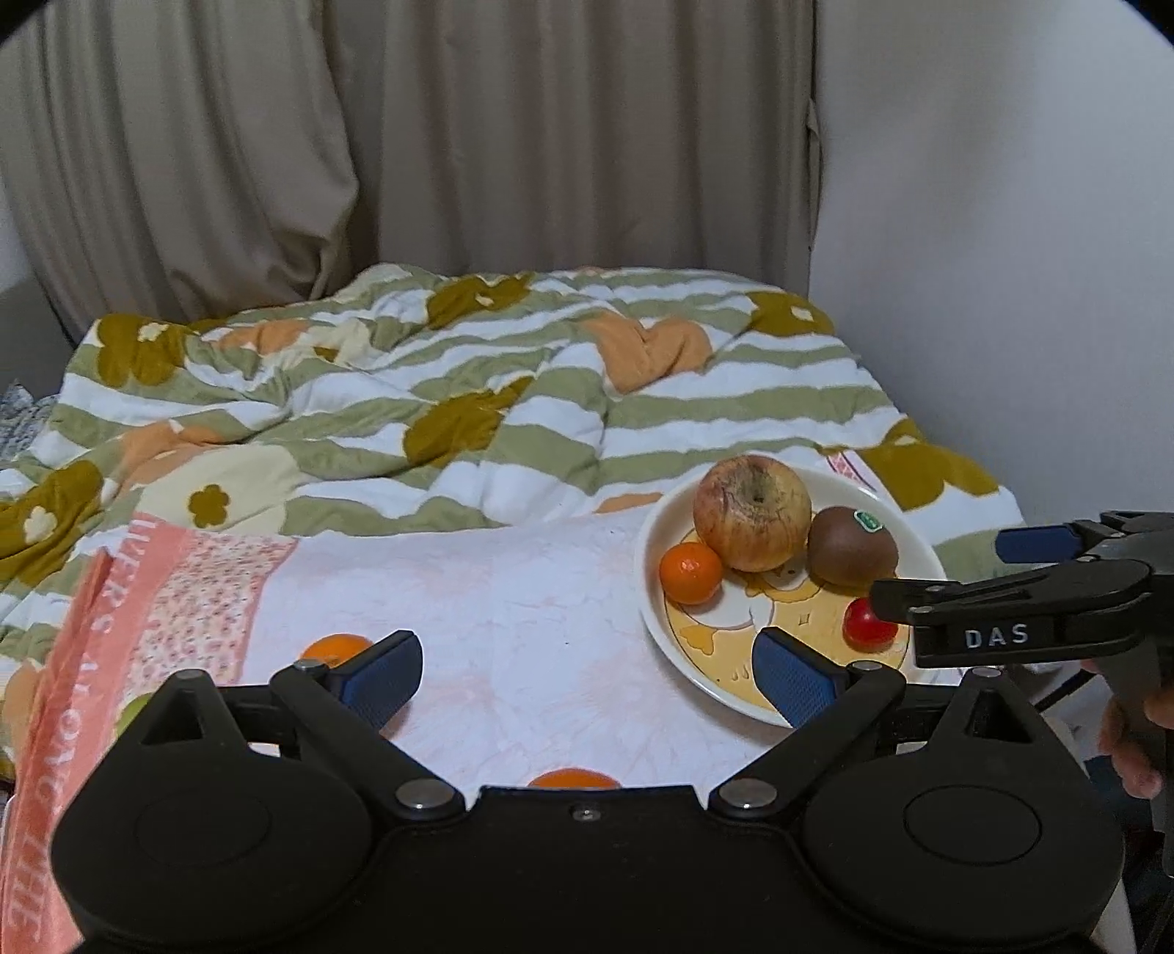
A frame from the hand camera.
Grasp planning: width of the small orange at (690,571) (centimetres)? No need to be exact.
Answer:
4 centimetres wide.
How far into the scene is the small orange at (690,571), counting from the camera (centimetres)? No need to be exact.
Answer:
31 centimetres.
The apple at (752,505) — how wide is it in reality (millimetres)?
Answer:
I'd estimate 71 millimetres.
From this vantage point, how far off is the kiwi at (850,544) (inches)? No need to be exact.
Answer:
I'd estimate 12 inches.
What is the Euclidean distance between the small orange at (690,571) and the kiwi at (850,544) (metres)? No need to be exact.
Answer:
0.10 metres
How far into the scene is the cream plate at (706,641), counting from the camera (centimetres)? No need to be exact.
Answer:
Approximately 31 centimetres.
